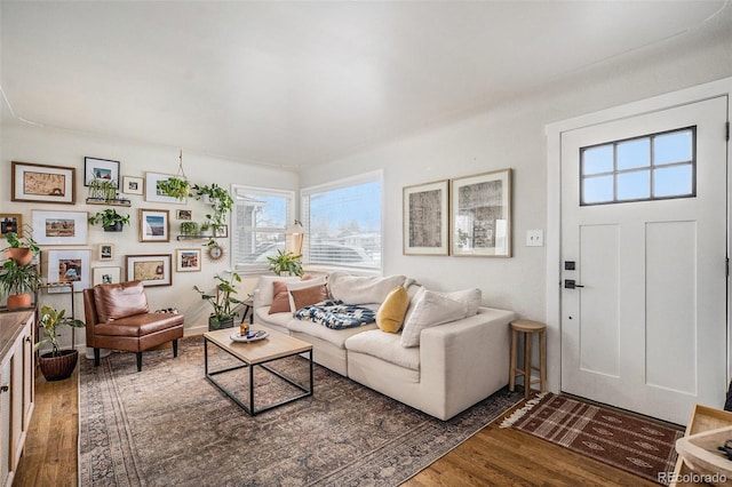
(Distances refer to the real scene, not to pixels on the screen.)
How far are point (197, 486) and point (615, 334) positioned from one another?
115 inches

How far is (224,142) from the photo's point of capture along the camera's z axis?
171 inches

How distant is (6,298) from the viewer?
3.60 metres

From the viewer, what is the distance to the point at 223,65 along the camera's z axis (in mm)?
2482

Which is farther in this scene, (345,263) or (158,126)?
(345,263)

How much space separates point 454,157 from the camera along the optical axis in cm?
366

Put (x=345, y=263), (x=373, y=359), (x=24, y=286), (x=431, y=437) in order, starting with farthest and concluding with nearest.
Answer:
1. (x=345, y=263)
2. (x=24, y=286)
3. (x=373, y=359)
4. (x=431, y=437)

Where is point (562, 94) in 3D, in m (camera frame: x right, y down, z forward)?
(1.61, -1.22, 2.87)

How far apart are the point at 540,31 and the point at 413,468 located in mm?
2618

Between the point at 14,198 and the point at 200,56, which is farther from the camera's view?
the point at 14,198

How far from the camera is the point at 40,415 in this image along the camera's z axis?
256 cm

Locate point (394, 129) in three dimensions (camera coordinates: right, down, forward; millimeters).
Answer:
(307, -1248, 3838)

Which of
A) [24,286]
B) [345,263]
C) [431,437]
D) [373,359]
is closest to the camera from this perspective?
[431,437]

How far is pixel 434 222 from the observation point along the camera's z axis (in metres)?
3.84

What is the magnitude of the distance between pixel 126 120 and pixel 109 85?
90 centimetres

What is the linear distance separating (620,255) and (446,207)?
1.59 meters

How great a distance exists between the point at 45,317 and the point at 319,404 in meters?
2.74

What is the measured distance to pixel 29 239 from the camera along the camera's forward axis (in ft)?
12.3

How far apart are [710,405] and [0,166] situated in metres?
6.44

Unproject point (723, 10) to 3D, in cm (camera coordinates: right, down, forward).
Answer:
(194, -126, 190)

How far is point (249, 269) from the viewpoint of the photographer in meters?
5.40

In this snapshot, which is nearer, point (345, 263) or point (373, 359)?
point (373, 359)

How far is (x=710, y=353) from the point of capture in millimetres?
2229
